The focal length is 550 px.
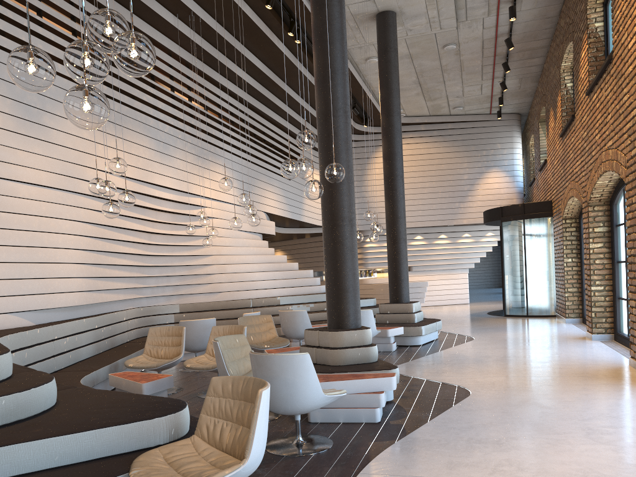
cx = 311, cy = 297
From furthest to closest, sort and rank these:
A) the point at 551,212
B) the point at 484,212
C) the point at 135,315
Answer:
1. the point at 484,212
2. the point at 551,212
3. the point at 135,315

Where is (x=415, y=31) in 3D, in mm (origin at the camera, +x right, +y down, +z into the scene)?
(2056, -5258, 10809)

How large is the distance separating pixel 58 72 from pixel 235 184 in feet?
16.5

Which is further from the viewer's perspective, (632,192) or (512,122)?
(512,122)

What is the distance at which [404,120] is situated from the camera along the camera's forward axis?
677 inches

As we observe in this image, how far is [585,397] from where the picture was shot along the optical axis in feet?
17.1

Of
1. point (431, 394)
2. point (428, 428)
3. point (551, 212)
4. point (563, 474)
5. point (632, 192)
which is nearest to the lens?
point (563, 474)

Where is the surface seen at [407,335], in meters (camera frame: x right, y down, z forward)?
(1.63, 0.64, 9.34)

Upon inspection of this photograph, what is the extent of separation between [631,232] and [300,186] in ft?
34.5

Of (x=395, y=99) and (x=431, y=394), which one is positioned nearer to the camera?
(x=431, y=394)

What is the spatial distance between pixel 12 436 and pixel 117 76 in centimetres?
653

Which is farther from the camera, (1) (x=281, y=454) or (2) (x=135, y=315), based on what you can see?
(2) (x=135, y=315)

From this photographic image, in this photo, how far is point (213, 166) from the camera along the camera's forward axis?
10.6m

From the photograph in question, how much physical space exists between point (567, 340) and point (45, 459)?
8395 millimetres

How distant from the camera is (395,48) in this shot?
9.95 metres

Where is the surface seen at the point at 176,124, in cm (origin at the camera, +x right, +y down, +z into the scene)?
(-230, -295, 934)

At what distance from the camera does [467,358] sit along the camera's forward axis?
7.81 meters

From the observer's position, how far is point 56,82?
6.69 metres

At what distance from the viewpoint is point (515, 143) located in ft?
57.6

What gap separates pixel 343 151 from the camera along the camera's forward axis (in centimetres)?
582

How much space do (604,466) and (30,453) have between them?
11.0 feet

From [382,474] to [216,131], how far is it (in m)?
8.79

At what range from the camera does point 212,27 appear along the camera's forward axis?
9.27 m
